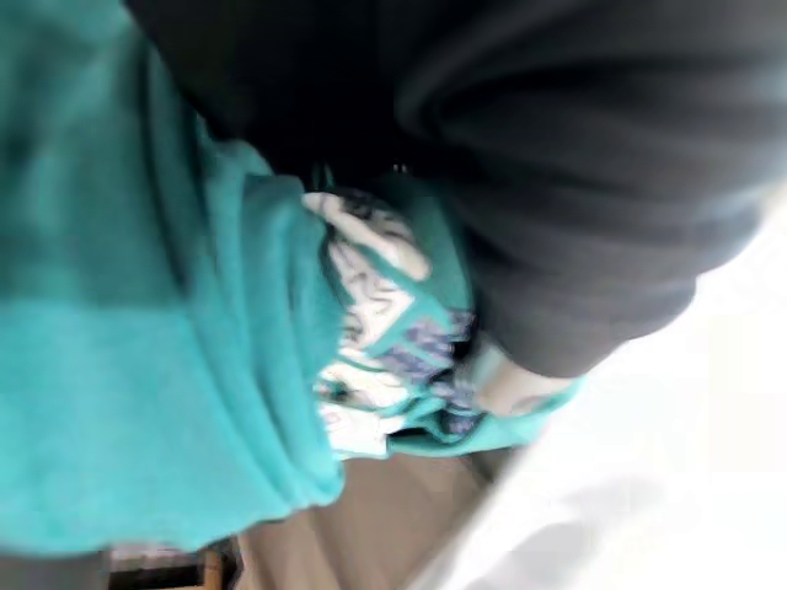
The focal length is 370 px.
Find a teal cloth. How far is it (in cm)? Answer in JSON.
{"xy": [170, 310], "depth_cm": 7.0}
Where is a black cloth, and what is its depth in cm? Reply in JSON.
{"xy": [603, 135], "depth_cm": 5.5}
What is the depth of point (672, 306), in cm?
7.8
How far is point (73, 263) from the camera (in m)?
0.06
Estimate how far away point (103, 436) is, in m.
0.07
